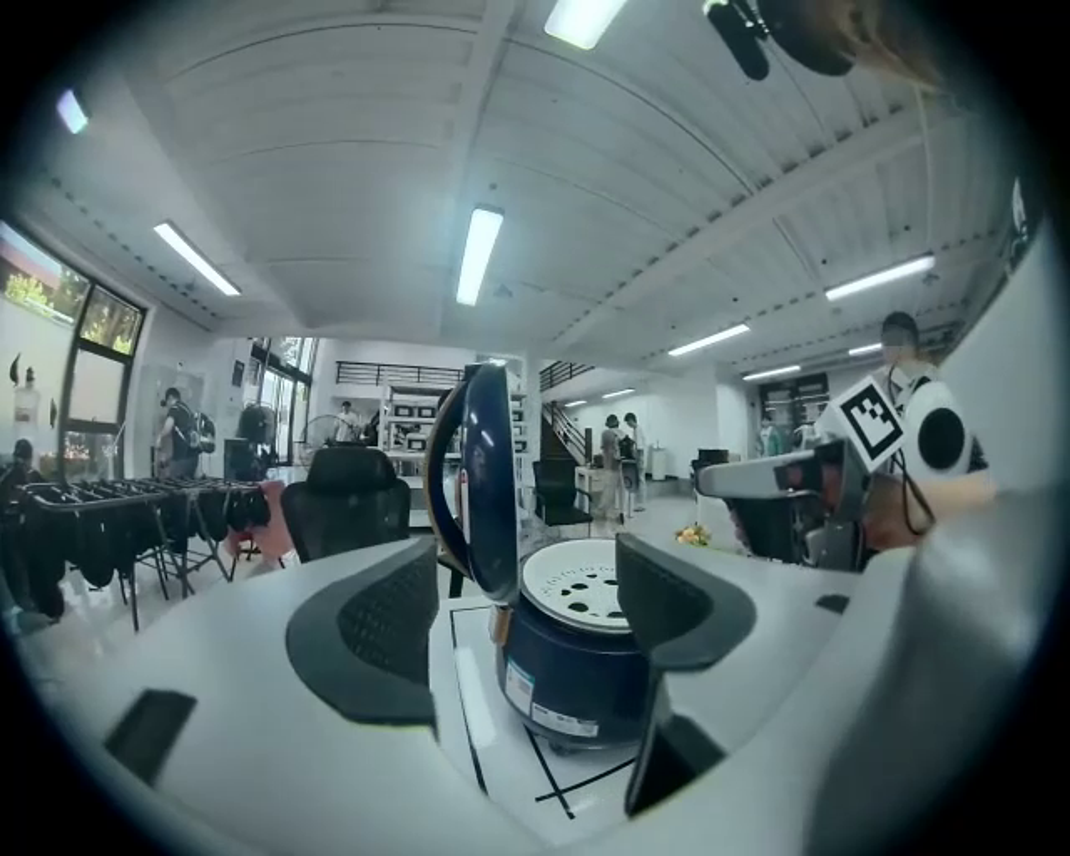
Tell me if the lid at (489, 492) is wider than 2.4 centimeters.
Yes.
